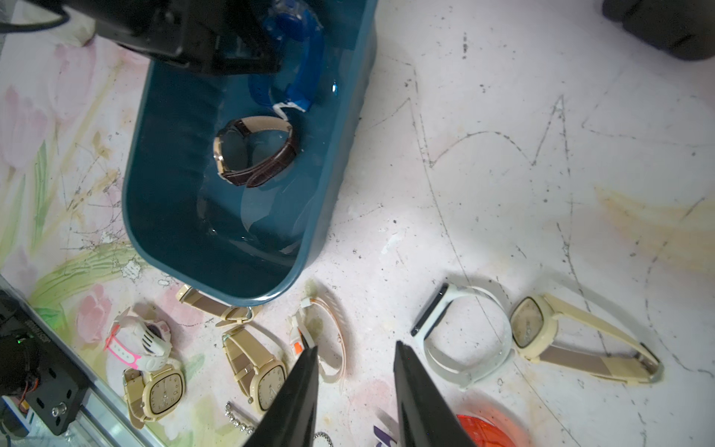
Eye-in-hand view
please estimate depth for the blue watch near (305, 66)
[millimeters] about 198 mm
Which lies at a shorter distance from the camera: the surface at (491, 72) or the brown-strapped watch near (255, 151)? the surface at (491, 72)
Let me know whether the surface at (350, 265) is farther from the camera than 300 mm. no
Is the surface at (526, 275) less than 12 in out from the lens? yes
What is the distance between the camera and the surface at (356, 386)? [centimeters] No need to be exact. about 21 cm
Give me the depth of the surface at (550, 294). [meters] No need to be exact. about 0.17 m
